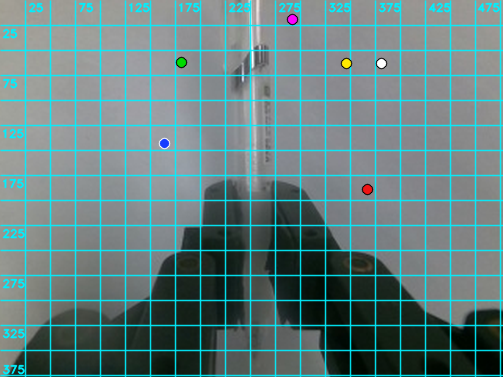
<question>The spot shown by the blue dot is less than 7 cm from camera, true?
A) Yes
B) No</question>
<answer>B</answer>
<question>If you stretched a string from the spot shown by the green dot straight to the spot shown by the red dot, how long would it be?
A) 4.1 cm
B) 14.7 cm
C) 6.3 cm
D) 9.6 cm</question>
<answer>D</answer>
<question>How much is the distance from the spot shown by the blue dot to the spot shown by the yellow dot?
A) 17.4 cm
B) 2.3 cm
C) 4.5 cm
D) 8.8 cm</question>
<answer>D</answer>
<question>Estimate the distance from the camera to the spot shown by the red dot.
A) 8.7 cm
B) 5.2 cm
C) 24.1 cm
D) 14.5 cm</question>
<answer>D</answer>
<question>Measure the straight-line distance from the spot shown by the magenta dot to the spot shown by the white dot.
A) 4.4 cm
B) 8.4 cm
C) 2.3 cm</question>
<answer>A</answer>
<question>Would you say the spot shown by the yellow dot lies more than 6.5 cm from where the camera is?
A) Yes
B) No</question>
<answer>A</answer>
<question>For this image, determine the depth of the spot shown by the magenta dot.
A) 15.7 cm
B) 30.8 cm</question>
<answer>A</answer>
